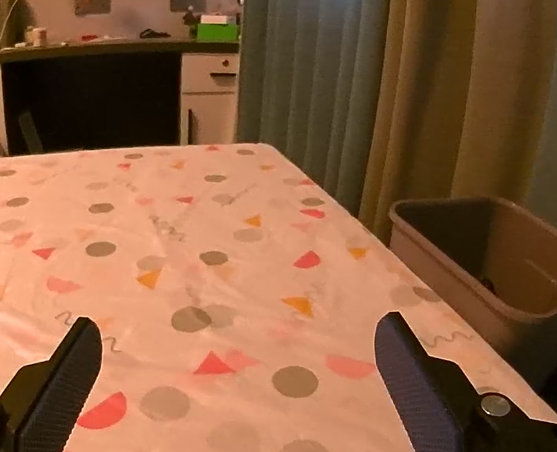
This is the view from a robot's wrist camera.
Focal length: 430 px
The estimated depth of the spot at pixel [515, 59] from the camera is 47.5 cm.
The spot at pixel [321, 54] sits 86.5 cm from the camera.
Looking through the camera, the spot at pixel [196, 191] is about 57.0 cm away.
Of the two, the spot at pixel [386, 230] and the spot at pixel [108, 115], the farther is the spot at pixel [108, 115].
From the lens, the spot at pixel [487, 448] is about 7.0 cm away.
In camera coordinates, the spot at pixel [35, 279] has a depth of 34.7 cm.
